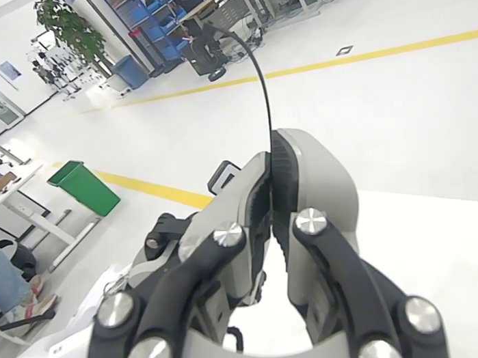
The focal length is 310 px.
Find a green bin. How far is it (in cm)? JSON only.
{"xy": [73, 178], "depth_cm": 242.8}
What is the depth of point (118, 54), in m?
5.83
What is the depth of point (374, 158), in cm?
155.0
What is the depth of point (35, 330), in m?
1.96
